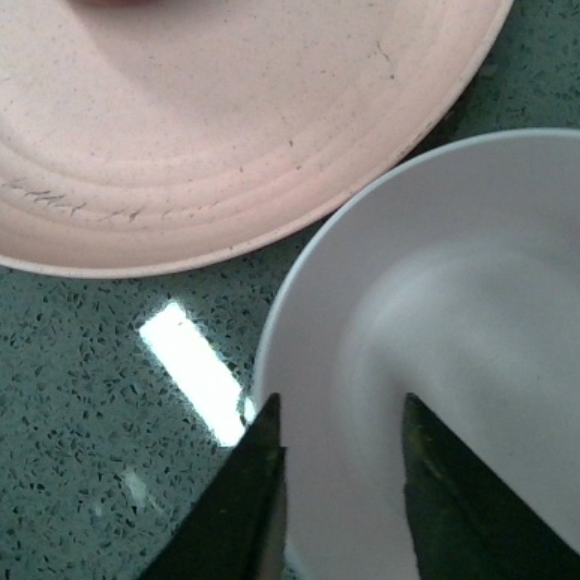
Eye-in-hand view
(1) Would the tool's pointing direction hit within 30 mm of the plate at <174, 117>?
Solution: No
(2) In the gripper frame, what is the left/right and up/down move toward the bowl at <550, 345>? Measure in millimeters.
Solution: 65 mm right, 27 mm down
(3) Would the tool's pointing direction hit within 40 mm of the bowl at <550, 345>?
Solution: No
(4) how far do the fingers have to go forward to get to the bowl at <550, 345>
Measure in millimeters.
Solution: 54 mm
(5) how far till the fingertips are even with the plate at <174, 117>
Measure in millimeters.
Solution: 106 mm
